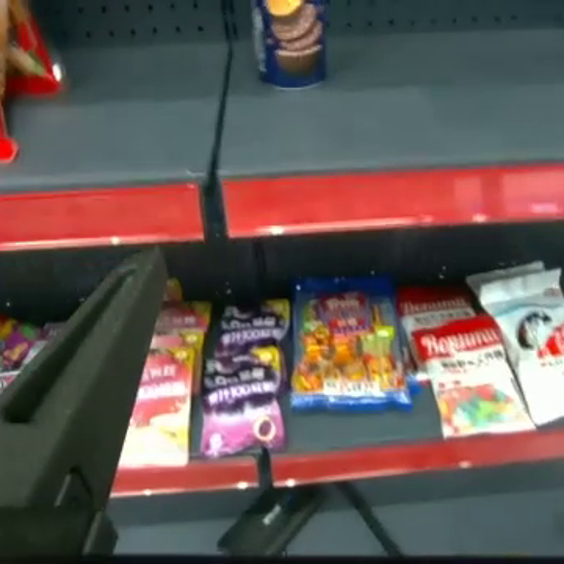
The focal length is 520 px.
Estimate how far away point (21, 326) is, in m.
0.802
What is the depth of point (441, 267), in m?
0.835
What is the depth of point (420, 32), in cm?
57.3
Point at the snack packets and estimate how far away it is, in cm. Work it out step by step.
Position in the image: (347, 347)
Edges: (293, 343), (403, 343)
Size in pixels = 403 - 293 = 110 px
Real size ≈ 15.3 cm
Distance = focal length · real size / size in pixels = 520 · 15.3 / 110 = 72.3 cm
